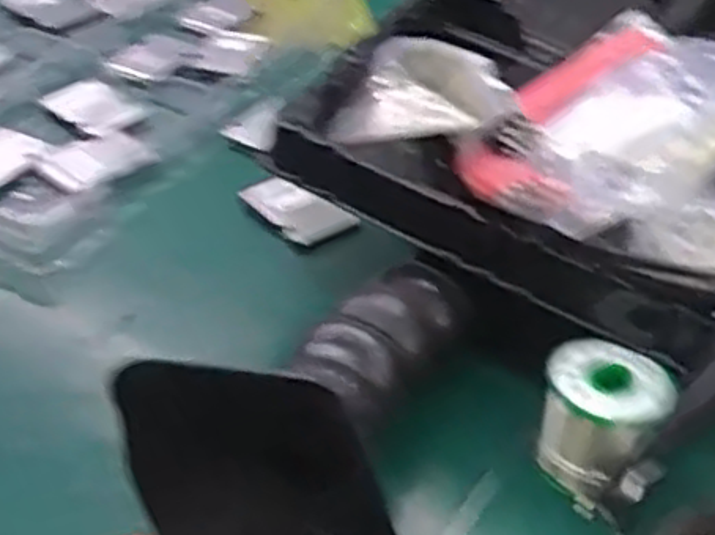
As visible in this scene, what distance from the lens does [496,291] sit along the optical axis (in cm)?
63.8

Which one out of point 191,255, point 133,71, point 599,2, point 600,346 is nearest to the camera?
point 600,346

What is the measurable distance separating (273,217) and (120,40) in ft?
1.086

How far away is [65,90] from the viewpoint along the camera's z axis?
93.9cm

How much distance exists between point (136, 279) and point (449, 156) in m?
0.251

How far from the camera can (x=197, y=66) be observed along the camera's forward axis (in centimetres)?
96.8

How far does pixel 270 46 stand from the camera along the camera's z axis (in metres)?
1.026

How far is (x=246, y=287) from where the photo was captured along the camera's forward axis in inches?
30.06

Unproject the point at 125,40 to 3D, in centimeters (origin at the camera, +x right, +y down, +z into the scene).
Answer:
(-22.8, -22.3, 103.4)

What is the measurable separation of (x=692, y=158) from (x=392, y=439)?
0.238 meters

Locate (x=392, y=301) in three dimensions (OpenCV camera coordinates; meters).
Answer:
(0.022, 0.021, 0.644)

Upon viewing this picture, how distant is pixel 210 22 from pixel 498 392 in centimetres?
57.5

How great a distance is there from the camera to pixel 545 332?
0.628 m

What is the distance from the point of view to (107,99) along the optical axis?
3.046 feet

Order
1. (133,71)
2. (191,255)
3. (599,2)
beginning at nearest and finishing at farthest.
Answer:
(191,255) < (599,2) < (133,71)

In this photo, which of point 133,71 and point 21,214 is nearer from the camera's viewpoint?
point 21,214

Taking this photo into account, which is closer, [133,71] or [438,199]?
[438,199]

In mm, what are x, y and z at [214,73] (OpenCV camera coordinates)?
(-131, -179, 971)

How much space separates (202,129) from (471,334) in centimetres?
37.1

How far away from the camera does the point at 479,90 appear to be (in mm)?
655

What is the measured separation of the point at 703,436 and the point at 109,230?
0.450 m

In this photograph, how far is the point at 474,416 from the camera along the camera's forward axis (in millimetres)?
633

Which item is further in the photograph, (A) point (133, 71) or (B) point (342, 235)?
(A) point (133, 71)
